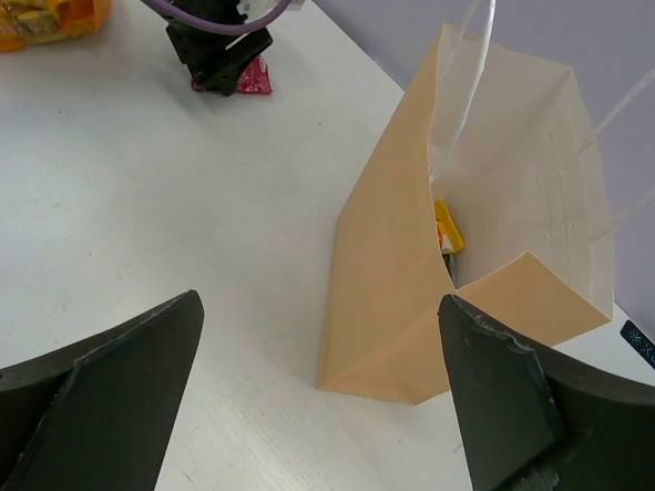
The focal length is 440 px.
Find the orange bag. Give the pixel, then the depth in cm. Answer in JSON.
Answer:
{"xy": [38, 11], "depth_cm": 49.3}

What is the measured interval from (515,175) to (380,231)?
5.62 inches

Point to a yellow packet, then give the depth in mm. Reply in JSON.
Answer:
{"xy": [449, 229], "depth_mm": 459}

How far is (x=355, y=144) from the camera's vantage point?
59.8cm

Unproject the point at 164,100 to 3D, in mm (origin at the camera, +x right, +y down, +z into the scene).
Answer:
(-204, -182, 551)

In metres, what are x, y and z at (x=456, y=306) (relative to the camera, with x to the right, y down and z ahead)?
(0.040, 0.019, 0.133)

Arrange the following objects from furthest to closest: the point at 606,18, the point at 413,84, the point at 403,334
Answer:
the point at 606,18 > the point at 413,84 > the point at 403,334

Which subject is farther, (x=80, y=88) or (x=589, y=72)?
(x=80, y=88)

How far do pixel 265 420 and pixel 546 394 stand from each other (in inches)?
14.66

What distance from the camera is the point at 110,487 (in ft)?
0.293

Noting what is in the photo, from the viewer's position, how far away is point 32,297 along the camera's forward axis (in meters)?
0.405

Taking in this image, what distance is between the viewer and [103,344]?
9.6cm

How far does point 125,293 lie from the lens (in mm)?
429

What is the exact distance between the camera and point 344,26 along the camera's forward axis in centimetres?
71.4

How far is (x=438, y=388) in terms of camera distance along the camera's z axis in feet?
1.283

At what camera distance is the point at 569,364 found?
0.086m

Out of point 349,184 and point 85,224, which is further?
point 349,184

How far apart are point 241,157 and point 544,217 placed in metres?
0.358

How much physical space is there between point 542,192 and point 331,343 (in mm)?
231
